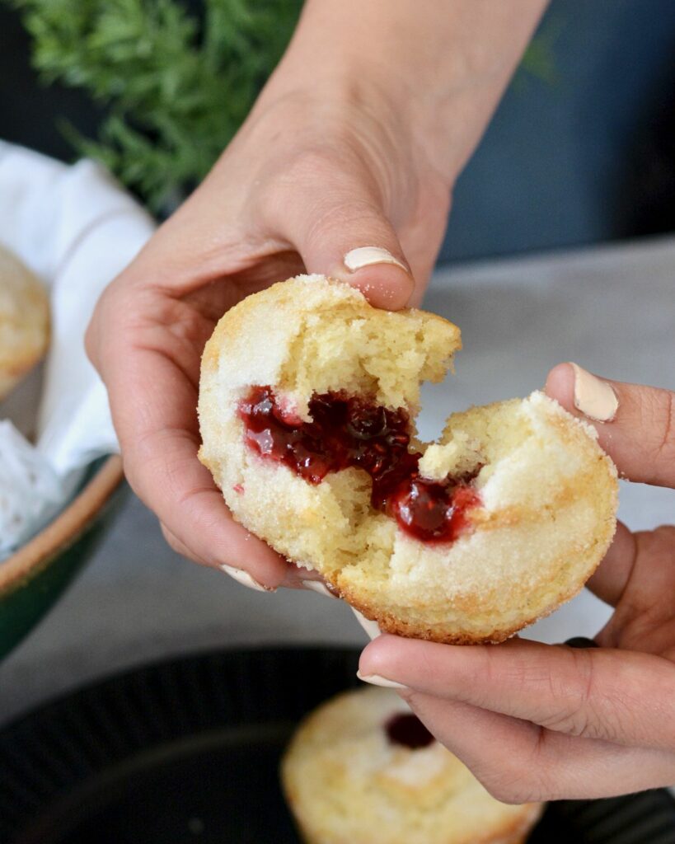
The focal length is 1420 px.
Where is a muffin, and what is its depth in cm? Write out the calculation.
Location: (395, 485)
Opposite edges: (209, 344), (580, 587)
Apparent size = √((580 − 209)² + (587 − 344)²) = 443 px
True size ≈ 8.3 cm
Depth = focal length × true size / apparent size = 1420 × 8.3 / 443 = 26.6 cm
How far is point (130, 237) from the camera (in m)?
0.398
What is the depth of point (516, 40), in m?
0.387
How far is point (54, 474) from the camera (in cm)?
36.2
